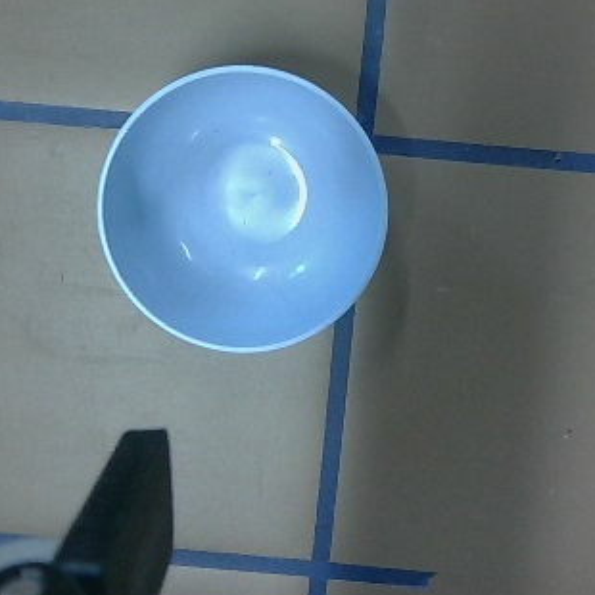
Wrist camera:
Is the blue bowl at pixel (242, 183) small enough across to fit a 0.09 metres opening? Write 1 for yes and 0 for no. -> 0
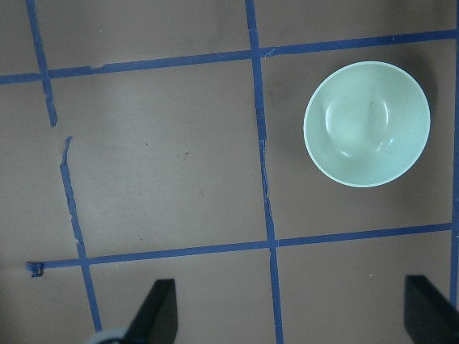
Is the green bowl at pixel (367, 121) small enough across to fit a 0.1 metres opening? Write 1 for yes and 0 for no. -> 0
